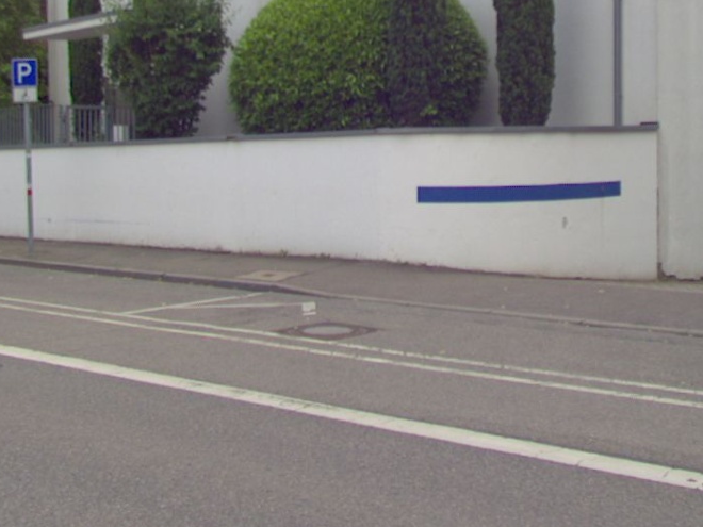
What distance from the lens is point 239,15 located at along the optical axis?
724 inches

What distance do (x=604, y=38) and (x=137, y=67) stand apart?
732 centimetres

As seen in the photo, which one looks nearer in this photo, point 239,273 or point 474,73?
point 239,273

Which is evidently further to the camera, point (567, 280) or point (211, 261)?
point (211, 261)

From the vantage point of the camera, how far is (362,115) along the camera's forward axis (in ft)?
49.2

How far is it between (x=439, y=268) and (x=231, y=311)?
3.05 m

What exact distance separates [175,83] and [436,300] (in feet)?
23.9

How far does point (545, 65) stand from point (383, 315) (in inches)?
217

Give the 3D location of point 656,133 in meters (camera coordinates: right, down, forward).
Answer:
(4.26, -1.76, 14.66)

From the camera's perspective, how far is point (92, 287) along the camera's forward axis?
44.5 feet

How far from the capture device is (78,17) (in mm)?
23922

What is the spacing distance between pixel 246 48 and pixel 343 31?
1828mm

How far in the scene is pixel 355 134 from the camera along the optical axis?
43.9 ft

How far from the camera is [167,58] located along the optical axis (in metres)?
16.4

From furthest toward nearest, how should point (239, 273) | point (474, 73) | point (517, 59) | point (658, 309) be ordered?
point (474, 73)
point (517, 59)
point (239, 273)
point (658, 309)

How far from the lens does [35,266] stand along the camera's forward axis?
51.7 feet

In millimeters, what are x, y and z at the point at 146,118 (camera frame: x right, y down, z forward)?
(-3348, -2310, 17280)

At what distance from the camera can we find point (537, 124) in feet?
47.8

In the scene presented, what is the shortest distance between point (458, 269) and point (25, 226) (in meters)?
9.17

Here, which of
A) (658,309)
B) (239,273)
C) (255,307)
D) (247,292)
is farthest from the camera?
(239,273)

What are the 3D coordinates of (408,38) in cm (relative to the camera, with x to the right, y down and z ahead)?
(78, -299, 1437)

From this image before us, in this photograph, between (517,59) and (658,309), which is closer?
(658,309)

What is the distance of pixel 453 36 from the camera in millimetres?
15354
